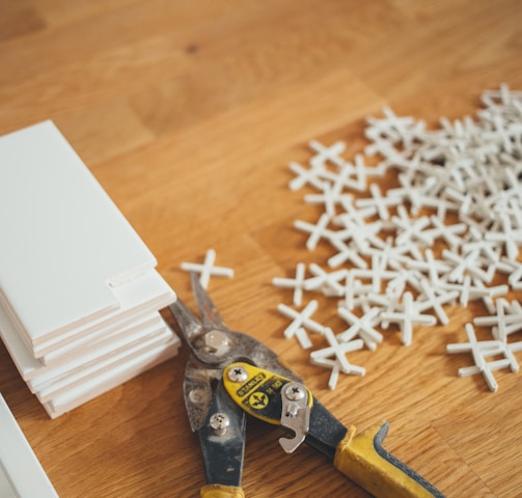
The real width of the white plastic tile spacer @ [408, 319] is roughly 0.025 m.
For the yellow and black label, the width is 0.020 m.
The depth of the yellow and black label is 0.499 m.
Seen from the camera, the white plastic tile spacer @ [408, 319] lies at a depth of 0.549 m.
